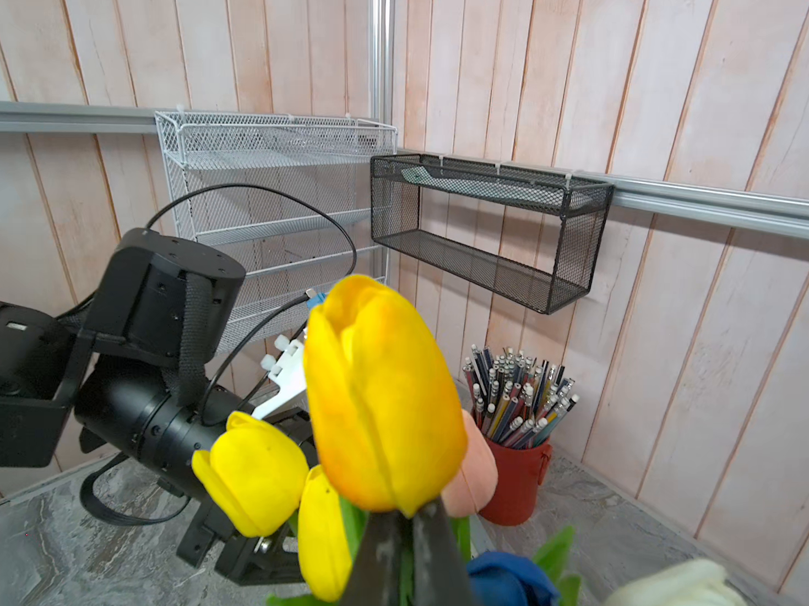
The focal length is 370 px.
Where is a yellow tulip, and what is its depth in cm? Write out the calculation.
Pixel: (253, 470)
Edges: (217, 439), (293, 512)
Span in the image = sqrt((293 - 217)**2 + (512 - 439)**2) = 105 px
Actual span ~ 4.1 cm
Depth = focal length * actual span / span in the image = 370 * 4.1 / 105 = 14.4 cm
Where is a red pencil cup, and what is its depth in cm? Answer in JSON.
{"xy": [521, 465], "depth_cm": 42.8}
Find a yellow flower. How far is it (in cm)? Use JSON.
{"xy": [322, 536], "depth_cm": 13.9}
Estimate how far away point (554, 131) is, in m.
0.514
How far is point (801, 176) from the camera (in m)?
0.351
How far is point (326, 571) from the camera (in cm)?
13.8
